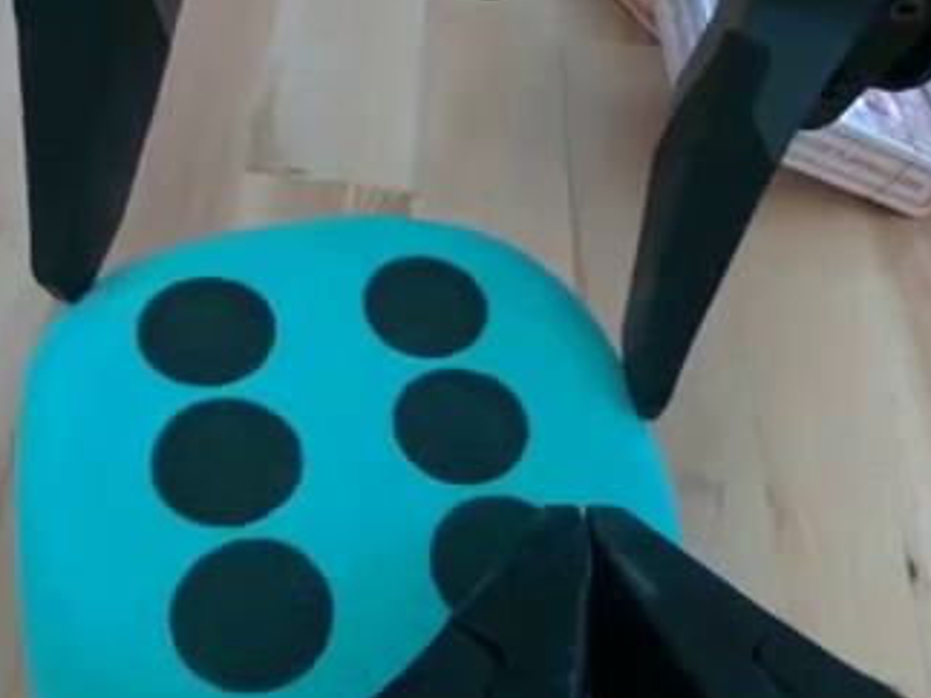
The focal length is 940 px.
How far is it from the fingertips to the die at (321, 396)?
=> About 3.8 cm straight-line.
